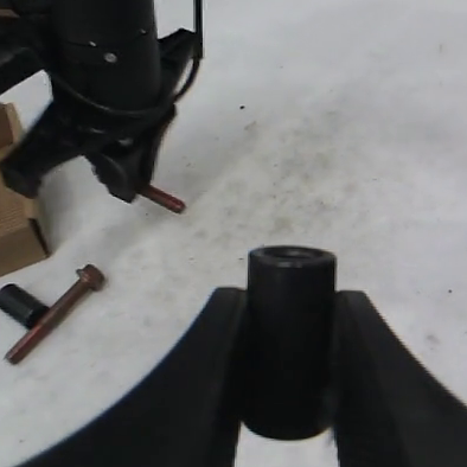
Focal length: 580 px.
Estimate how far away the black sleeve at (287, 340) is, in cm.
10.8
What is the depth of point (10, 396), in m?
0.35
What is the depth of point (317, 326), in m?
0.11
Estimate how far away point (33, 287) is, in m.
0.41
